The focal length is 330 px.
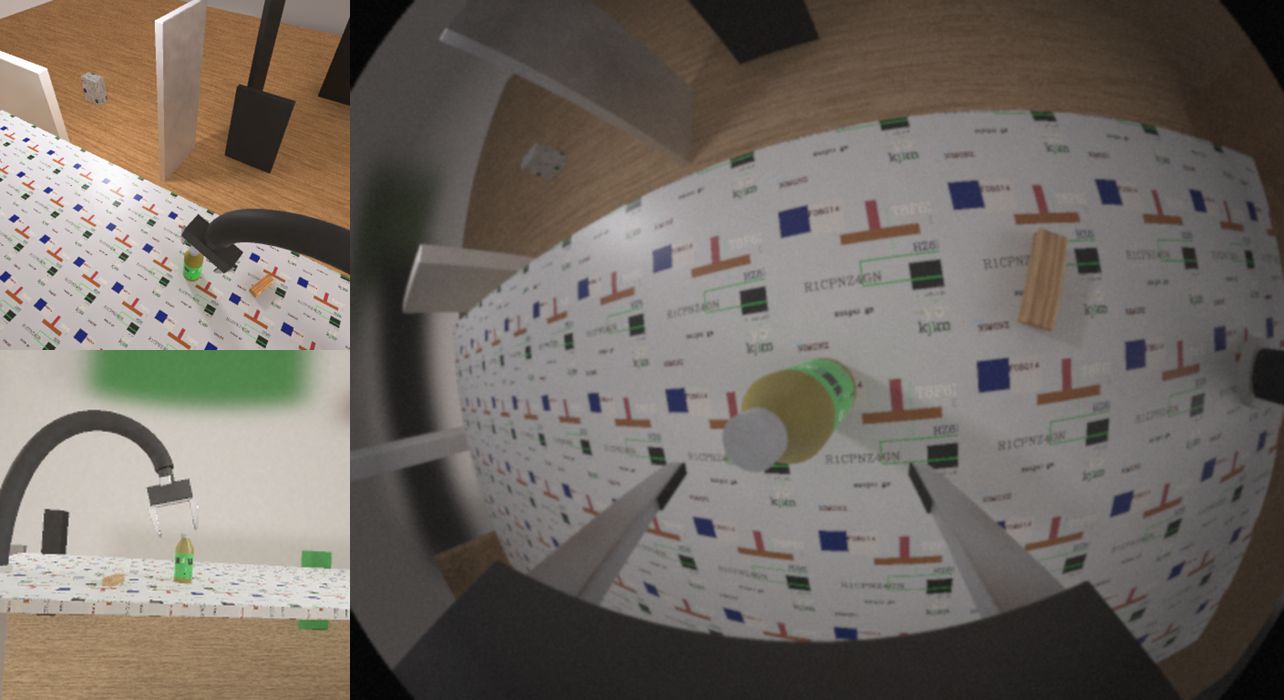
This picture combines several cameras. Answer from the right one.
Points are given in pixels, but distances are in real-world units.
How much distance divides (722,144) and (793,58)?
1.690 ft

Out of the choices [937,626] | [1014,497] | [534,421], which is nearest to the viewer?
[1014,497]

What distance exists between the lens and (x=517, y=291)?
1.464 feet

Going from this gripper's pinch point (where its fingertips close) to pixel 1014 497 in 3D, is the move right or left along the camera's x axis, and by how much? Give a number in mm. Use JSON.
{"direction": "right", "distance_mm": 198}

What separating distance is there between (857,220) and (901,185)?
5.1cm

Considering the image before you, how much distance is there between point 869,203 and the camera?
10.83 inches

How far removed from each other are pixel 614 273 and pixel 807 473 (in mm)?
336

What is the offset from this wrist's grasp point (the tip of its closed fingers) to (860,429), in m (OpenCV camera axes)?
(0.049, 0.014, 0.142)

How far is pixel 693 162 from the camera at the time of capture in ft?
3.921

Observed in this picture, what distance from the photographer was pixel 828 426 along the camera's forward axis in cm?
18.8

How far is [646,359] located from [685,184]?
20.9 centimetres

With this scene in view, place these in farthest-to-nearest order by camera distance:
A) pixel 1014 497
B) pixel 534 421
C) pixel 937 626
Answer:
pixel 534 421 → pixel 937 626 → pixel 1014 497

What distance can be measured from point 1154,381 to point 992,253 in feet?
0.733

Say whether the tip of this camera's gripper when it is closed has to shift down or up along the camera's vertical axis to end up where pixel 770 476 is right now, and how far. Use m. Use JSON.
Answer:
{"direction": "down", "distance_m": 0.070}

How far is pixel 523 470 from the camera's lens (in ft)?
1.604

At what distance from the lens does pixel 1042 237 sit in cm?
21.7

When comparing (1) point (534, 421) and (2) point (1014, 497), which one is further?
(1) point (534, 421)

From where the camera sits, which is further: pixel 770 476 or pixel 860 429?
pixel 770 476

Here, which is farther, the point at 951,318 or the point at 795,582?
the point at 795,582

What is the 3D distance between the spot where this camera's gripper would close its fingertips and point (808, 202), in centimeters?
24.2

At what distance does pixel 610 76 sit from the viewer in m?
0.687

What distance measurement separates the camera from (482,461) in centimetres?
59.4

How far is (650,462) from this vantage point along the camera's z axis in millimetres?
362

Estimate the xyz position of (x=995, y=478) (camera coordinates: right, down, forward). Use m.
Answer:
(0.164, 0.117, 0.259)

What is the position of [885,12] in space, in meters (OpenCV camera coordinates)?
(0.313, -1.520, 0.918)

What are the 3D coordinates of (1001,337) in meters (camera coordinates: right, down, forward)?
(0.157, -0.012, 0.252)

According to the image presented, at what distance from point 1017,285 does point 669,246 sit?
1.160ft
